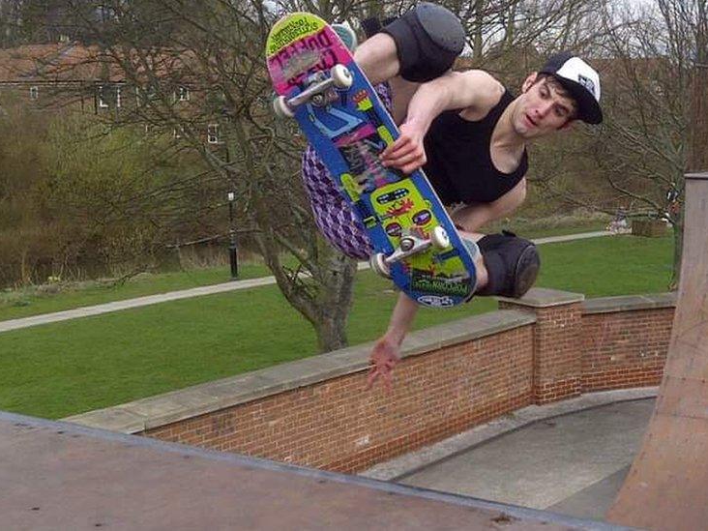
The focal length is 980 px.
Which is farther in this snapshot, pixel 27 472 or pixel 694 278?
pixel 694 278

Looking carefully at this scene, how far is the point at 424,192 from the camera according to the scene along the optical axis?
3.02m

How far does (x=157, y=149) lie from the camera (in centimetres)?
1740

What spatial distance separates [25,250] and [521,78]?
1518cm

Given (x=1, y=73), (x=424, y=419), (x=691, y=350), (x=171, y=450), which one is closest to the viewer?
(x=171, y=450)

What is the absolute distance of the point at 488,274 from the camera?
316 cm

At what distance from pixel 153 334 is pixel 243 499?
45.2ft

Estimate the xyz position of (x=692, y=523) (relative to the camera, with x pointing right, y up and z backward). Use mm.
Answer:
(2544, -1943, -7361)

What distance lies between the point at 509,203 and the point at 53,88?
10.2m

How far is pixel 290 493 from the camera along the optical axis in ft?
10.0

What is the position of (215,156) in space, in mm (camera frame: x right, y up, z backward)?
(-1831, 1442, -12929)

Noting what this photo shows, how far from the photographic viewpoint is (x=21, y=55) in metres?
13.0

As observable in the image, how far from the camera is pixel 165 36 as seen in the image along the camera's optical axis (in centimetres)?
1133

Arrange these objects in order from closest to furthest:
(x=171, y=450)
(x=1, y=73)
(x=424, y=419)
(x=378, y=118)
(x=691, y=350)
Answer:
1. (x=378, y=118)
2. (x=171, y=450)
3. (x=691, y=350)
4. (x=424, y=419)
5. (x=1, y=73)

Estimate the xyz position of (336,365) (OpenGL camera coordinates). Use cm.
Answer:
(-17, -94, -929)

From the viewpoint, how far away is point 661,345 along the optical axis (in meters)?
13.4

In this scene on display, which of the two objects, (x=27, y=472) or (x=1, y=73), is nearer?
(x=27, y=472)

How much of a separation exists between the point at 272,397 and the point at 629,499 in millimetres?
3085

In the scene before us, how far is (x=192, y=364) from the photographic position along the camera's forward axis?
14.5 m

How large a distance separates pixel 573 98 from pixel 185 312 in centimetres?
1548

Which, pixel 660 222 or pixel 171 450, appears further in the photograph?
pixel 660 222

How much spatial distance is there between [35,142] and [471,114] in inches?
932

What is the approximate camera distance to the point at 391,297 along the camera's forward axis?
19903 mm
